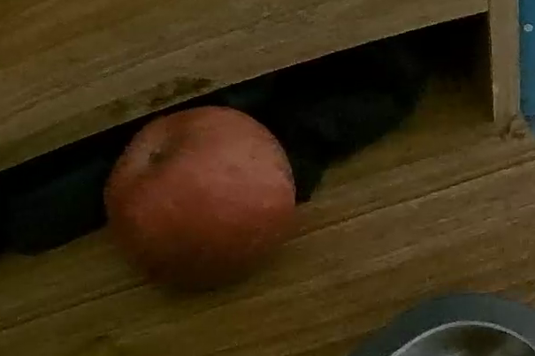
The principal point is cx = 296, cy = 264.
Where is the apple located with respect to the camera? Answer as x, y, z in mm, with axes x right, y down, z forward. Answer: [-34, -23, 206]
